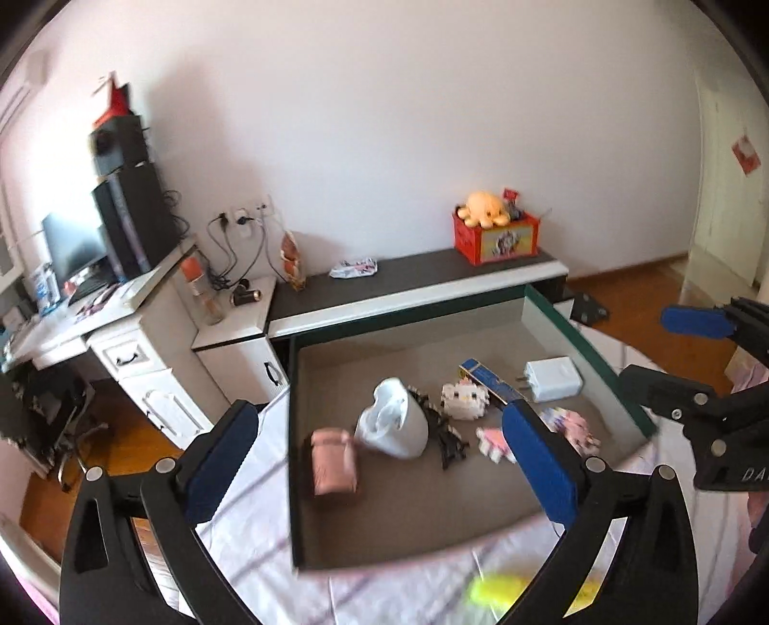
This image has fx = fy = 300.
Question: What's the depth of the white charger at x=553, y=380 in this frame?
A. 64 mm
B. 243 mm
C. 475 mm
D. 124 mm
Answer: B

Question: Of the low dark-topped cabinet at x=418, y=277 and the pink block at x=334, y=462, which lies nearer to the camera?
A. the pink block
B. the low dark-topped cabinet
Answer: A

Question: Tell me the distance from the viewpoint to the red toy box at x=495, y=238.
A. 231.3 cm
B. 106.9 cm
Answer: B

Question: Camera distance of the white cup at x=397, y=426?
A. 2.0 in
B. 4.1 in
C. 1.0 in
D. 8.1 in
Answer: D

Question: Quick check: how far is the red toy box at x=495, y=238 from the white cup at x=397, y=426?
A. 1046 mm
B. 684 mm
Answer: A

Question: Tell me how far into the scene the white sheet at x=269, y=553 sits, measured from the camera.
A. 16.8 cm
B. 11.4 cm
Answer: A

